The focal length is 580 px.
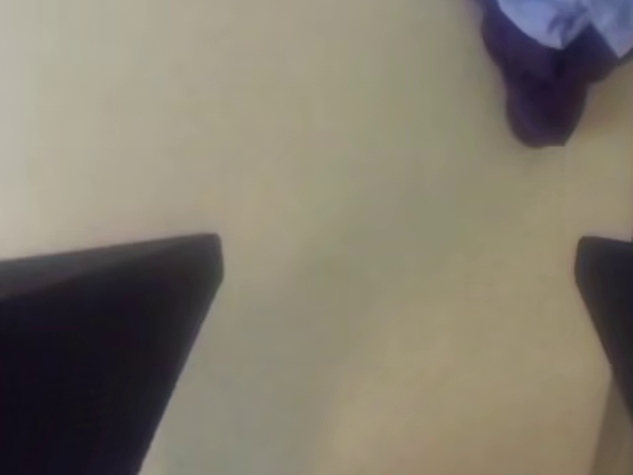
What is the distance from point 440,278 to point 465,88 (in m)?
0.125

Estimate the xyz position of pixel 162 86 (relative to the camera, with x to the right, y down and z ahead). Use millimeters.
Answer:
(-92, -84, 323)

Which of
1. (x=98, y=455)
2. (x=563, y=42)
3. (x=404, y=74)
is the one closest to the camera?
(x=98, y=455)

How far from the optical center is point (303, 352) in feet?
1.105

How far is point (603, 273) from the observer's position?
3.65 inches

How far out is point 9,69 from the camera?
305 mm

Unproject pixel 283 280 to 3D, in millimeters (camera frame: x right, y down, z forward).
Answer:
(-19, 25, 335)

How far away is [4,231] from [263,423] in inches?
7.24

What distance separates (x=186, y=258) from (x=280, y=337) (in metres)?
0.241

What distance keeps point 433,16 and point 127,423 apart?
13.50 inches

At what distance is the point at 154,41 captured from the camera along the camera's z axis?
322 millimetres

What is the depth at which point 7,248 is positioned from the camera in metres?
0.304

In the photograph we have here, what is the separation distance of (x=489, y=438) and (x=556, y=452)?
0.191 feet

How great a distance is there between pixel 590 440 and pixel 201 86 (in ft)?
1.176

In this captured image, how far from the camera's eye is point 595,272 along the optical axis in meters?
0.096

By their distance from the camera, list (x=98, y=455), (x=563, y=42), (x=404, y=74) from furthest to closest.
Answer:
(x=404, y=74) → (x=563, y=42) → (x=98, y=455)

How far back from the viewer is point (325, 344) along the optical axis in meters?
0.339

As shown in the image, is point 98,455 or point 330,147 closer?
point 98,455

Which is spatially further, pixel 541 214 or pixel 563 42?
pixel 541 214

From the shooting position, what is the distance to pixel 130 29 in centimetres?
31.9

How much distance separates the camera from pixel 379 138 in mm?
349

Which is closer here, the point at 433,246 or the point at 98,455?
the point at 98,455

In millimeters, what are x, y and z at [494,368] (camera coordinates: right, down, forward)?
(111, 88, 359)
